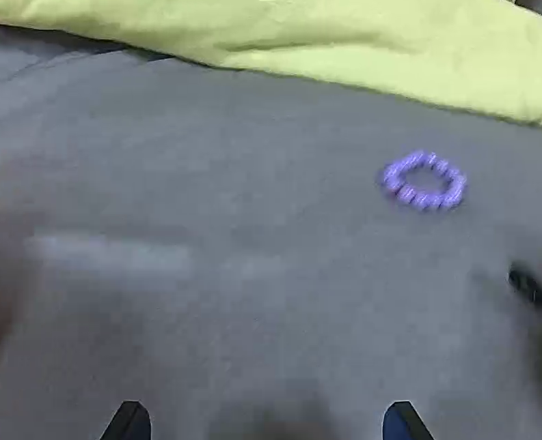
Which of the lime-green blanket @ (237, 3) and point (264, 162) is the camera farther from?
the lime-green blanket @ (237, 3)
Which of point (476, 196) and point (333, 94) is the camera farther from?
point (333, 94)
Which of point (190, 74) and point (123, 290) is the camera farther from?
point (190, 74)
Which of point (426, 372) and point (26, 432) is the camera farther from?
point (426, 372)
Taking depth into account, what's the distance between point (190, 74) and the lime-green blanket @ (237, 3)? Round it.
~7 centimetres
How far do you reckon point (333, 94) is from point (26, 432)? Round it.
~31 centimetres
